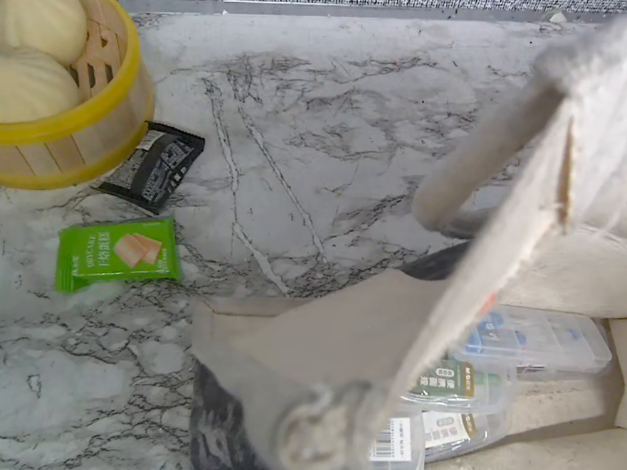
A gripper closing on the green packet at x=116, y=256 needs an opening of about 0.042 meters.
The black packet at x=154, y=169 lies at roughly 0.375 meters from the camera.
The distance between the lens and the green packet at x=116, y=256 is 0.346 meters.
